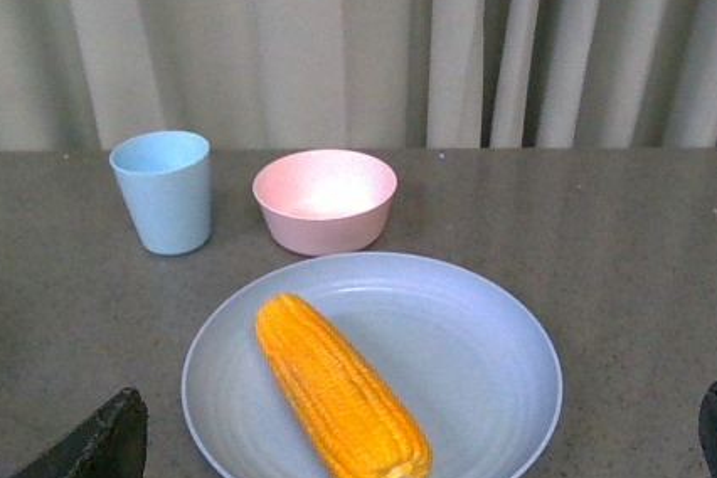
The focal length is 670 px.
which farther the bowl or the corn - the bowl
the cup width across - 6.8 cm
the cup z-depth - 51.2 cm
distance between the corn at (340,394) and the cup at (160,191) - 24.4 cm
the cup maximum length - 10.5 cm
